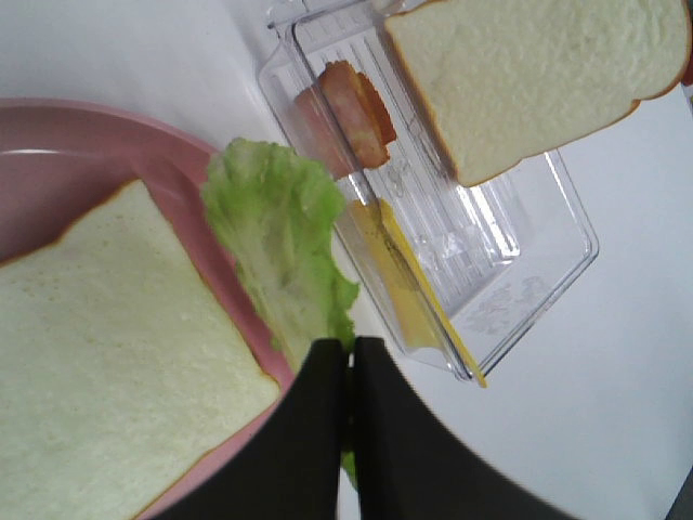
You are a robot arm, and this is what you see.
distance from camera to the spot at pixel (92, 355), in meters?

0.190 meters

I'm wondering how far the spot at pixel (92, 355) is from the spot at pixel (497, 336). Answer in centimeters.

19.1 centimeters

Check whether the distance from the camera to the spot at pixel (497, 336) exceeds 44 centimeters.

No

